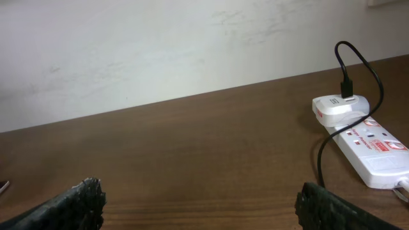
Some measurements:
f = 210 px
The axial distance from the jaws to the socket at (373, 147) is 161 millimeters.
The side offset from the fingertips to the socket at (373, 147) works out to 228 millimeters to the right.
